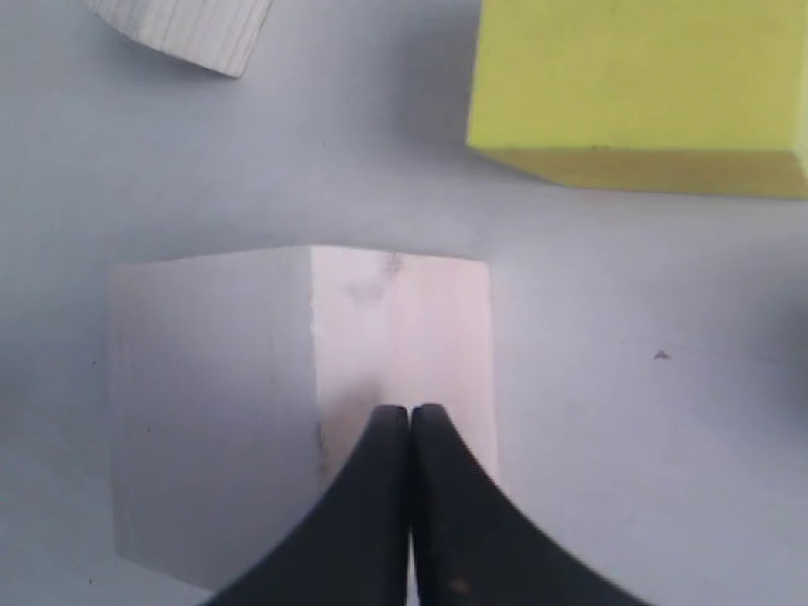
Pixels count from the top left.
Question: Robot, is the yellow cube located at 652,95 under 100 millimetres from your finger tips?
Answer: yes

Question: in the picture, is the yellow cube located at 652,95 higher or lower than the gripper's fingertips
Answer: higher

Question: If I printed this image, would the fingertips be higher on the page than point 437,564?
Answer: yes

